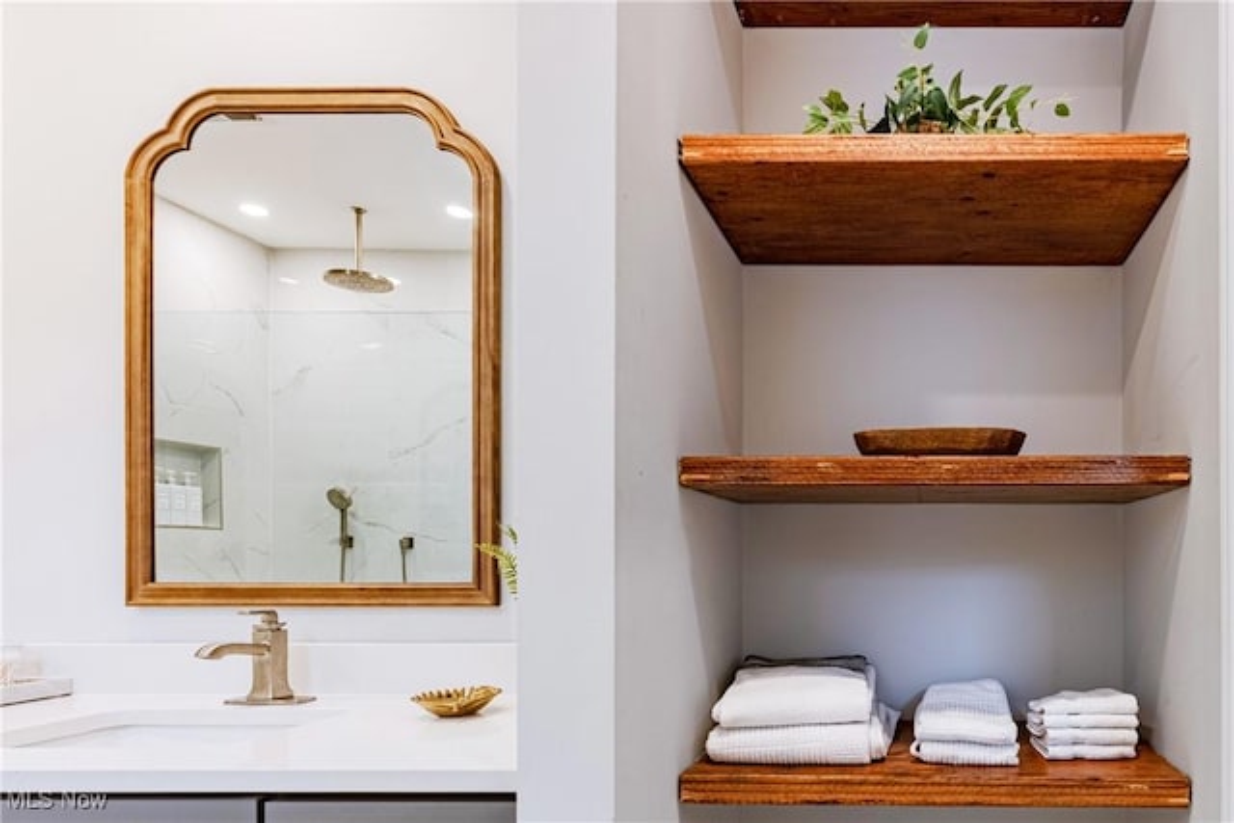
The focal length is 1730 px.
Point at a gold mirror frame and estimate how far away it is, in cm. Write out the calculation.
Location: (145, 340)
Endpoints: (307, 602), (311, 89)
Size in the image = √((311 − 307)² + (602 − 89)²) = 513 px
True size ≈ 101.7 cm
Depth = focal length × true size / size in the image = 1730 × 101.7 / 513 = 343.0 cm
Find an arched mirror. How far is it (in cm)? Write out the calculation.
Location: (311, 351)
Endpoints: (311, 89), (311, 602)
Size in the image = 602 − 89 = 513 px
True size ≈ 102.2 cm
Depth = focal length × true size / size in the image = 1730 × 102.2 / 513 = 344.7 cm
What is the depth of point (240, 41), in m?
3.464
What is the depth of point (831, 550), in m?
2.857
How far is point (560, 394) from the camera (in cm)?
220.7
